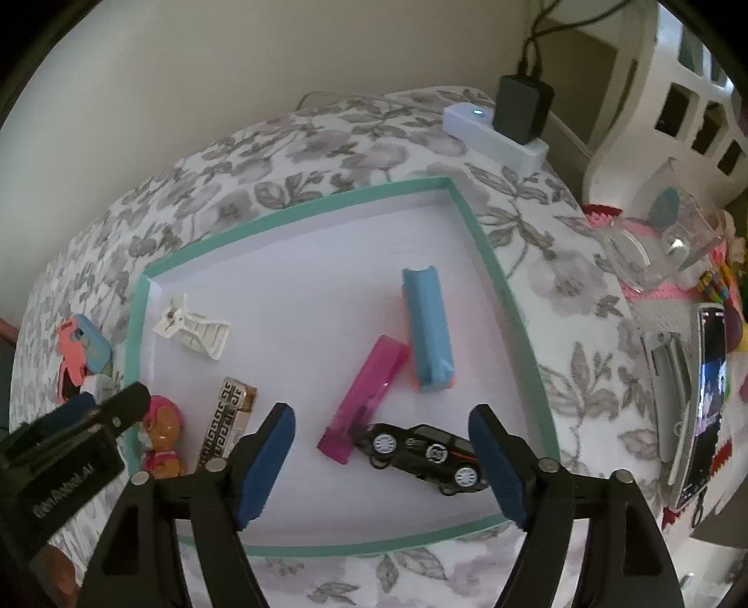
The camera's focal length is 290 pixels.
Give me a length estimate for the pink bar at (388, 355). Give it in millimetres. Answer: Roughly 80 millimetres at its longest.
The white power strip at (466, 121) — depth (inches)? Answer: Somewhere near 9.2 inches.
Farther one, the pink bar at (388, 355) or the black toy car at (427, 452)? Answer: Looks like the pink bar.
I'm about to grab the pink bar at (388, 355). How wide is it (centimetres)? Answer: It measures about 2.0 centimetres.
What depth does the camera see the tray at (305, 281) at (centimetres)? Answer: Depth: 20.8 centimetres.
